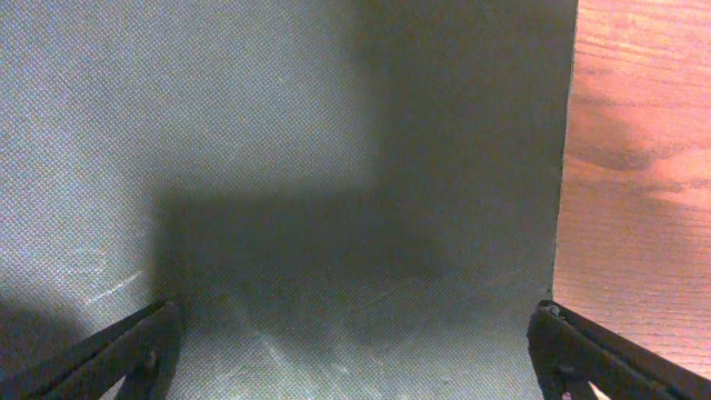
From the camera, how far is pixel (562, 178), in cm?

Its depth is about 20.6 centimetres.

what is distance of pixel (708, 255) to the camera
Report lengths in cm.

Looks like 21.9 centimetres.

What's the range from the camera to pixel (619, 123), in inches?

Its depth is about 8.3 inches.

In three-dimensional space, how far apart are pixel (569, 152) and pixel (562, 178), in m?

Roughly 0.015 metres.

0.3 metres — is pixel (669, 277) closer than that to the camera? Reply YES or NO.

YES.

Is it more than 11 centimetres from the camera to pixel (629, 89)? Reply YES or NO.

YES.

